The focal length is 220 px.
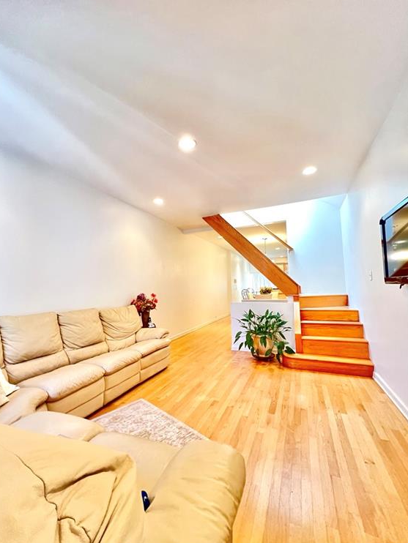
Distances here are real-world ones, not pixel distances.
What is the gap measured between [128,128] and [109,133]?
206mm

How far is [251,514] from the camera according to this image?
1.23m

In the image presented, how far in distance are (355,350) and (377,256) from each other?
1.44 meters

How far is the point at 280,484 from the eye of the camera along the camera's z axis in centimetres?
140

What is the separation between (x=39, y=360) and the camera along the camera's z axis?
7.13 feet

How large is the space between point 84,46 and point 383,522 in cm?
311

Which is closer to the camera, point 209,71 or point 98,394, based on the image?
point 209,71

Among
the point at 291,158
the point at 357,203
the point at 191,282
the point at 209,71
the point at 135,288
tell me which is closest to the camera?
the point at 209,71

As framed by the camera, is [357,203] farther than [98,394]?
Yes

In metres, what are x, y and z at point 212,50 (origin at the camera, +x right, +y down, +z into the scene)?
(0.05, -1.39, 1.40)

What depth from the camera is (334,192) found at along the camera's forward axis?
3.62 meters

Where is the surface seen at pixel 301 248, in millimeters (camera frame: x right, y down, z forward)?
(2346, -557, 5434)

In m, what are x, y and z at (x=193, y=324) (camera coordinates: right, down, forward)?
(-0.29, 1.40, 5.92)

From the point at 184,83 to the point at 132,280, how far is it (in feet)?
9.82

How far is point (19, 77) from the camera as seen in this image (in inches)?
60.6

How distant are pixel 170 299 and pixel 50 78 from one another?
398 centimetres

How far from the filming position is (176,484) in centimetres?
69

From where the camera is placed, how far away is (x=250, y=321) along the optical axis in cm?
387

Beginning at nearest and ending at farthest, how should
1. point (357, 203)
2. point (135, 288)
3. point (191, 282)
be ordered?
point (357, 203) → point (135, 288) → point (191, 282)

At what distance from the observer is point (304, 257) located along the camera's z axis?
5374mm

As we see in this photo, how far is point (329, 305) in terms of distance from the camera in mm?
4360

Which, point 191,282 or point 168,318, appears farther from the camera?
point 191,282

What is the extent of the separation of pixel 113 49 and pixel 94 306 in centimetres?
280
